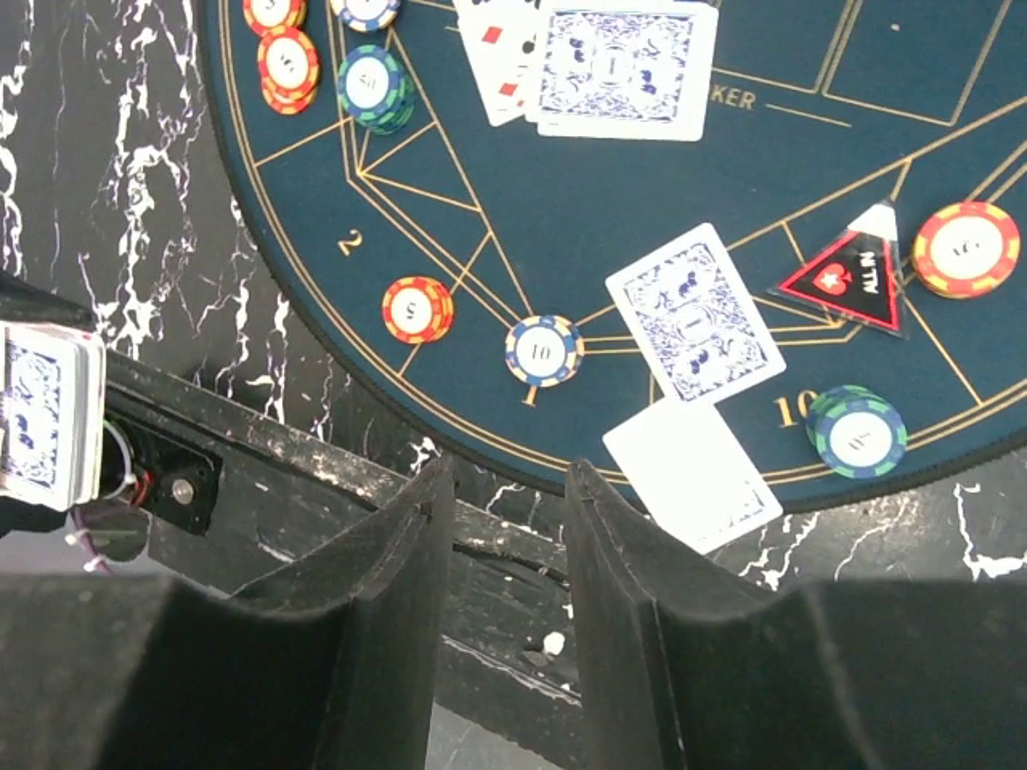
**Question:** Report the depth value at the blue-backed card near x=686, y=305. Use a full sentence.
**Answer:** The blue-backed card near x=686, y=305 is at a depth of 34.2 cm.

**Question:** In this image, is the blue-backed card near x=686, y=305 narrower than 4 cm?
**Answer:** no

